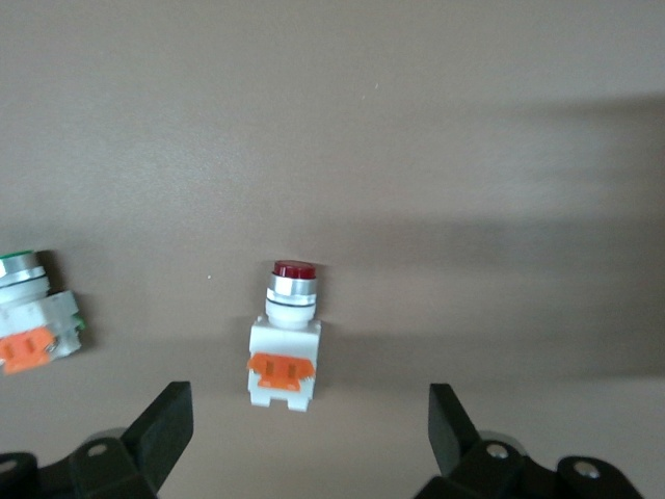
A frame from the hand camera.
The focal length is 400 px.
(1) Teleop question: on the wrist feed, do I drive up or down to aim at the red button?
Solution: Up
(2) I need the approach-axis distance from the fingertips to the red button.
Solution: 6.0 cm
(3) Looking at the gripper, is the red button off to its left or its right?
Solution: Left
